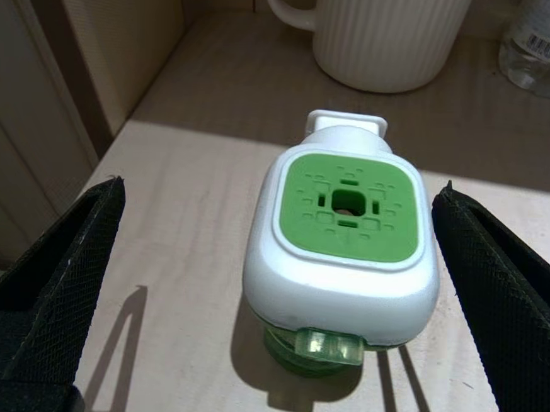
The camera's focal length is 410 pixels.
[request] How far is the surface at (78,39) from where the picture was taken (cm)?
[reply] 18.8 cm.
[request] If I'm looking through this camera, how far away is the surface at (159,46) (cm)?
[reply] I'd say 28.3 cm.
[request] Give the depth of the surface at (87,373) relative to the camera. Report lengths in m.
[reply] Estimated at 0.162 m.
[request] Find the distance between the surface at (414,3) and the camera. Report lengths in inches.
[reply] Maybe 9.6 in.
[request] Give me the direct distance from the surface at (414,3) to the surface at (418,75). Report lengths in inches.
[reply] I'd say 2.0 in.
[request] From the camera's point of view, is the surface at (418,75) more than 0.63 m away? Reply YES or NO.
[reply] NO
